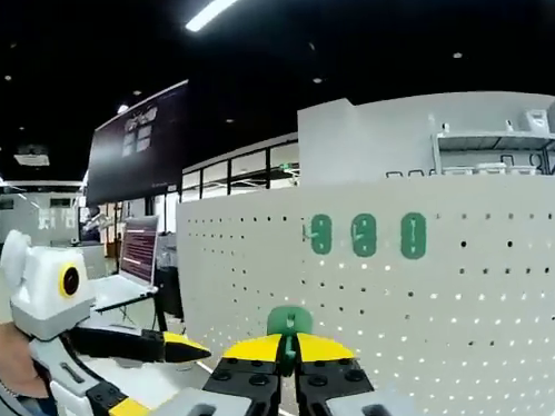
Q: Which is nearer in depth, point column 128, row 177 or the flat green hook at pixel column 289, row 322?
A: The flat green hook at pixel column 289, row 322.
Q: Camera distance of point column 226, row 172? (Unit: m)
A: 4.685m.
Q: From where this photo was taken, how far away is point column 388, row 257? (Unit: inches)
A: 8.4in.
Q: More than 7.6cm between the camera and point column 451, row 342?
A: Yep.
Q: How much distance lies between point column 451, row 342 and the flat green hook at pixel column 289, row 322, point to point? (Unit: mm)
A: 191mm.
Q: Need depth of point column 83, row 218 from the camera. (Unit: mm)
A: 3623mm.
